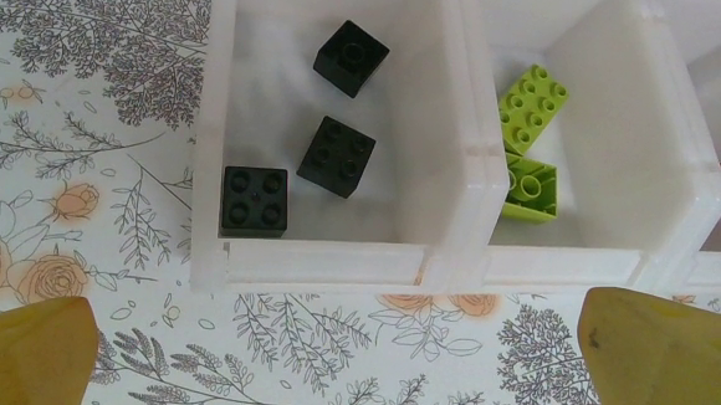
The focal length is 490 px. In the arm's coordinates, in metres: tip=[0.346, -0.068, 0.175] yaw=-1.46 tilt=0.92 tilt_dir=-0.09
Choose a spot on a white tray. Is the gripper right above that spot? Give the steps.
White tray: at (337, 262)
Going straight down, the gripper lands at: (251, 348)
Gap right in the image ≈ 0.032 m
Gap up in the image ≈ 0.034 m
Image right, in the arm's axes = (cos(yaw), sin(yaw)) = (cos(-1.46), sin(-1.46)) = (0.111, -0.994)
Image up, in the arm's axes = (-sin(yaw), cos(yaw)) = (0.994, 0.111)
Move = gap right × image right + gap up × image up = 0.032 × (0.111, -0.994) + 0.034 × (0.994, 0.111) = (0.037, -0.028) m
Goal = tip + move = (0.346, -0.068) + (0.037, -0.028) = (0.383, -0.096) m
Distance to move = √(0.037² + (-0.028)²) = 0.046 m
Lined up (within 0.02 m)? 0.046 ≥ 0.02, so no
